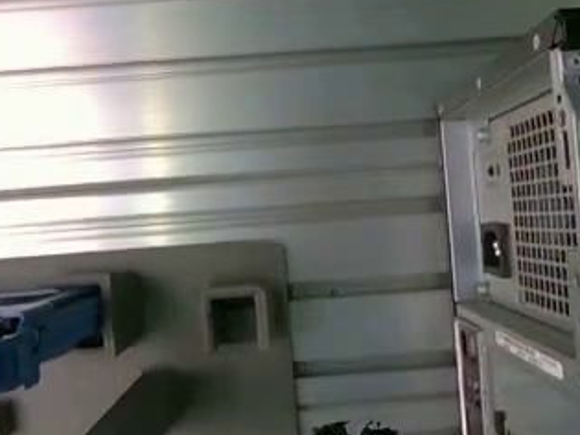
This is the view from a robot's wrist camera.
Query: The spot at x=186, y=2 and the spot at x=518, y=102: which is further from the camera?
Result: the spot at x=186, y=2
Query: Along the viewing direction, how far away is the holder at x=140, y=387?
Result: about 33.7 centimetres
Query: How far from the camera would you say the spot at x=221, y=255 is?
Result: about 37.0 centimetres
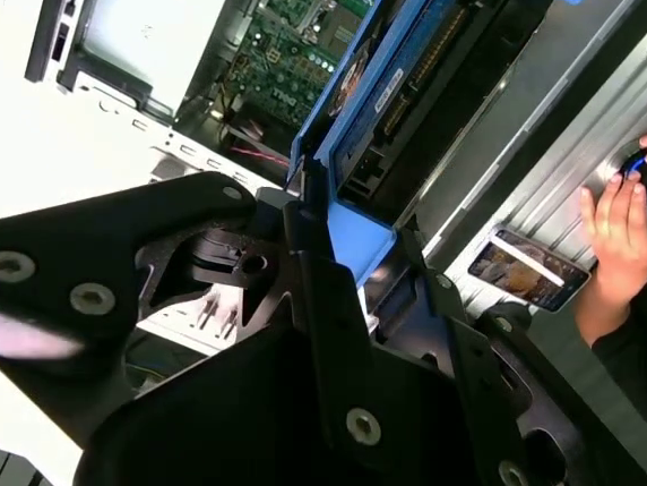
Query: The spot at x=584, y=454 and the spot at x=355, y=139: which is further from the camera?
Result: the spot at x=355, y=139
Query: Along the viewing direction, how far away is the disk at x=420, y=71?
Result: about 12.5 centimetres
Query: How far from the camera would you say the spot at x=379, y=480 is?
Result: about 6.3 centimetres
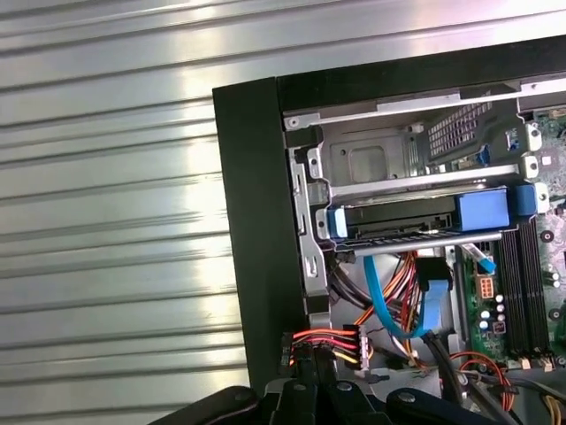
Query: The spot at x=193, y=101 and the disk at x=416, y=219: which is further from the camera?
Result: the spot at x=193, y=101
Query: Along the viewing direction, how far away is the spot at x=373, y=340?
Result: about 35.5 centimetres
Query: How far from the camera would you say the spot at x=131, y=79 is?
Result: about 37.2 centimetres
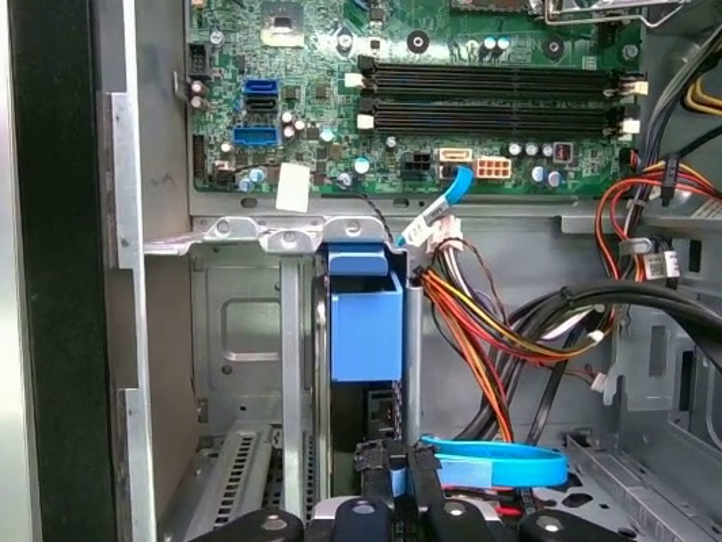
Query: The disk at x=365, y=328 and the spot at x=692, y=76: which is further from the camera?
Result: the spot at x=692, y=76
Query: Along the viewing direction, how far away is the spot at x=601, y=493?
Result: about 27.4 centimetres
Query: How far from the camera would you say the spot at x=78, y=101 is?
Result: about 13.0 centimetres
